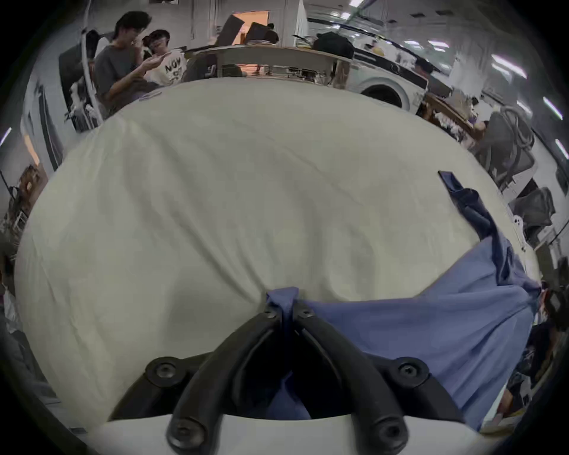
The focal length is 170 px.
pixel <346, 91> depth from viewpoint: 22in.
